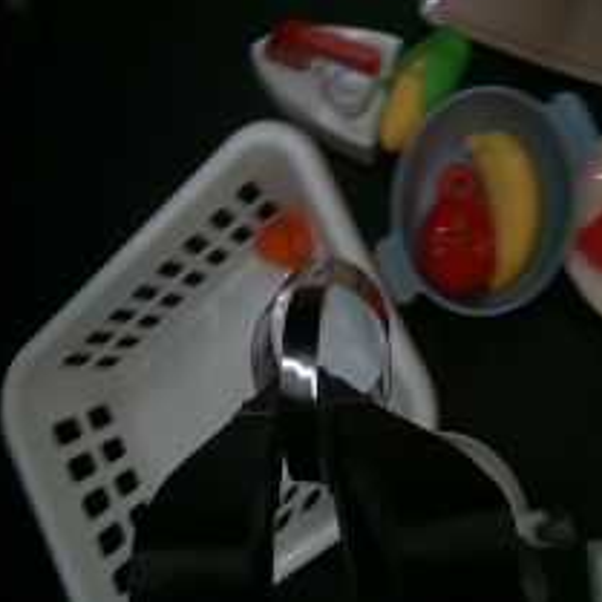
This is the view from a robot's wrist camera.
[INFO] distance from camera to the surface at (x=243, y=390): 40 cm
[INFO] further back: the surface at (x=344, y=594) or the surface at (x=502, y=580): the surface at (x=344, y=594)
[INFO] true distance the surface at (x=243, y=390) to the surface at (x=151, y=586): 33 cm
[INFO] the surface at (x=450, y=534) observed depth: 7 cm
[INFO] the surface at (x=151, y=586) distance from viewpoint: 7 cm
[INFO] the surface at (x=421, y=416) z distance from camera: 27 cm
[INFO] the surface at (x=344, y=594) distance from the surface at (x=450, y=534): 35 cm
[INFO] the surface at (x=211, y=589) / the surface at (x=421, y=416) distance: 22 cm
